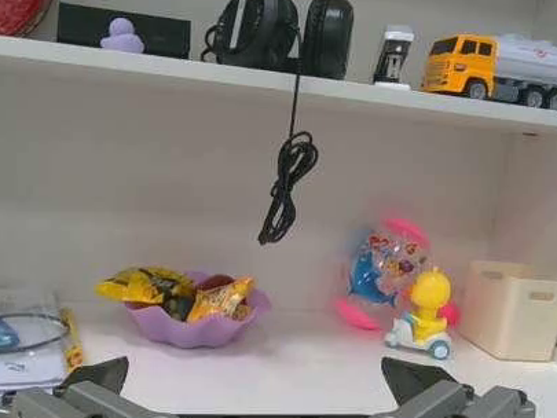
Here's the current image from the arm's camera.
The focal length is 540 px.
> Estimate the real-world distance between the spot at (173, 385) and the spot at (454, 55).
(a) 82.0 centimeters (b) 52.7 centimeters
b
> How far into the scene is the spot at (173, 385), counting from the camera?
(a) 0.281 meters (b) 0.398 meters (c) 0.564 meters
c
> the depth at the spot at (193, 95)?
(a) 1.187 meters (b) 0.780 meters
b
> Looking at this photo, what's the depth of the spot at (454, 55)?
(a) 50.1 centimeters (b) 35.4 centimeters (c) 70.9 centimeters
c
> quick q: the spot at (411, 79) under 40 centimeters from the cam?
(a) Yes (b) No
b
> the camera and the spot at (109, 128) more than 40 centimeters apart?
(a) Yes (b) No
a
